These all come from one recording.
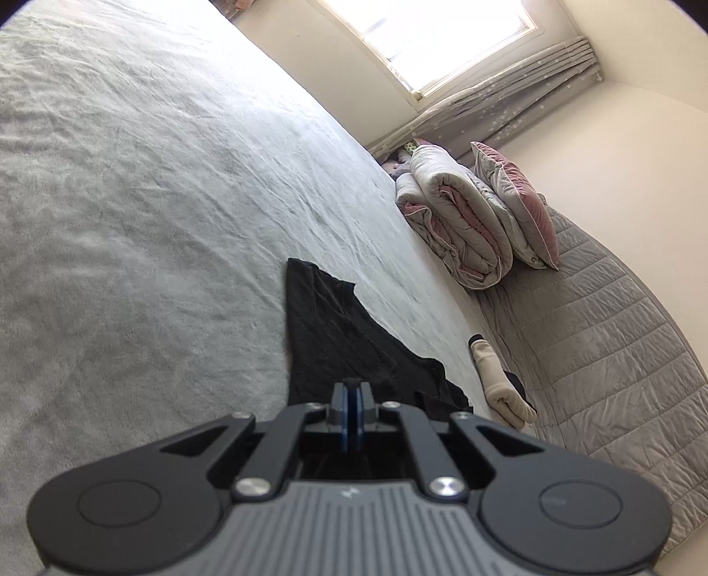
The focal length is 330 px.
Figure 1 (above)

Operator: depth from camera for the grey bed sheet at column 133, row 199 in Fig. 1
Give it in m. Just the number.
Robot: 0.182
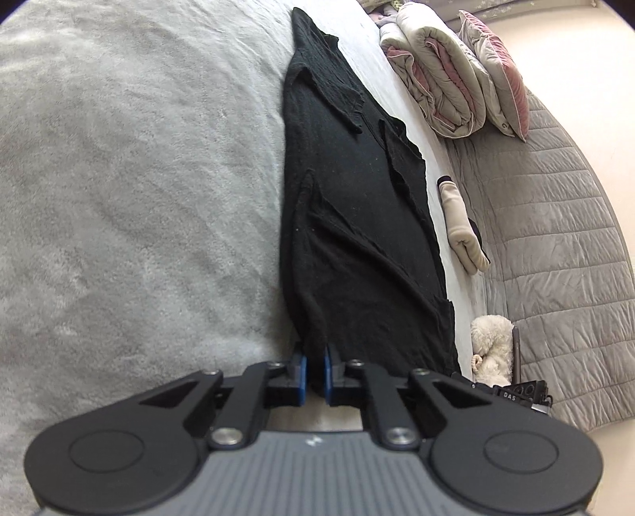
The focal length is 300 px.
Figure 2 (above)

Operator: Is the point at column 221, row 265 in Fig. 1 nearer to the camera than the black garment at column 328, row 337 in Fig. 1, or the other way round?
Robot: point at column 221, row 265 in Fig. 1
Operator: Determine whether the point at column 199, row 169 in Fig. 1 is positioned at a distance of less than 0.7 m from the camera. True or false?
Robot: True.
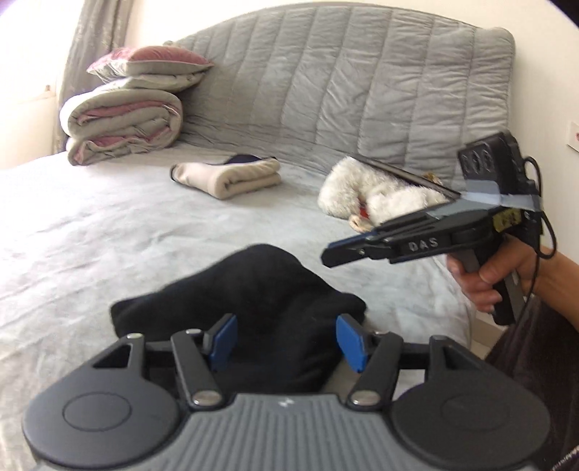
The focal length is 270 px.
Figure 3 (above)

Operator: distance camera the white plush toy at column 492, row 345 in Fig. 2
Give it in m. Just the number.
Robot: 0.613
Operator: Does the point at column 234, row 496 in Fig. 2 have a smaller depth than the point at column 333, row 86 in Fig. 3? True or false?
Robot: True.
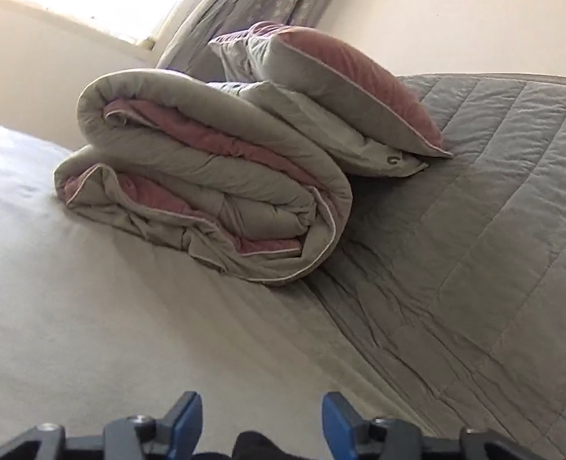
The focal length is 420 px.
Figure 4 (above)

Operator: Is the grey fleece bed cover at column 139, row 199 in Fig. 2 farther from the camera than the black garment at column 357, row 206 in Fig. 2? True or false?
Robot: False.
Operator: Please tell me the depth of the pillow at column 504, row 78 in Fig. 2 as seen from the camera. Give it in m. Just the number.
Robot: 0.720
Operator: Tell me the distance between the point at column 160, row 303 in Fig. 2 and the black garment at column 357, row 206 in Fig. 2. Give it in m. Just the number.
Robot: 0.185
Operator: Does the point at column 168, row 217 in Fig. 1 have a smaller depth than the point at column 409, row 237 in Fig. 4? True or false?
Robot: True.
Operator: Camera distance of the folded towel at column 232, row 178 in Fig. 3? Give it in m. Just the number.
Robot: 0.526
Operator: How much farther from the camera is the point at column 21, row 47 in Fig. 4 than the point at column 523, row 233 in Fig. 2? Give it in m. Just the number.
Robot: 0.834
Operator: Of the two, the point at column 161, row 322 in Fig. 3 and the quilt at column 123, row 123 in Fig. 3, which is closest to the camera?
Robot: point at column 161, row 322 in Fig. 3
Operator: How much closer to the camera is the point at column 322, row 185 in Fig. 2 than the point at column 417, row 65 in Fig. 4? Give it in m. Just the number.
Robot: 0.971
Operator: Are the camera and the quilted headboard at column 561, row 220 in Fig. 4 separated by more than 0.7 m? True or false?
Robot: False.
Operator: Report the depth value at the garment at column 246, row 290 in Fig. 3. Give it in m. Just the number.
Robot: 0.229
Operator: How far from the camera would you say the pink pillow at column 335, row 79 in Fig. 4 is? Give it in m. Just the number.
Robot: 0.671
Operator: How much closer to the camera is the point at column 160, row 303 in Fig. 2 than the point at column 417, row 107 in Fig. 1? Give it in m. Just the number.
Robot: 2.023
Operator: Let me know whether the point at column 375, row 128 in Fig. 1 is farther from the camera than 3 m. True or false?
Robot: False.
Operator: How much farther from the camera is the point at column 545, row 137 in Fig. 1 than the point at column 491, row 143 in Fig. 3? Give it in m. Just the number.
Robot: 1.769
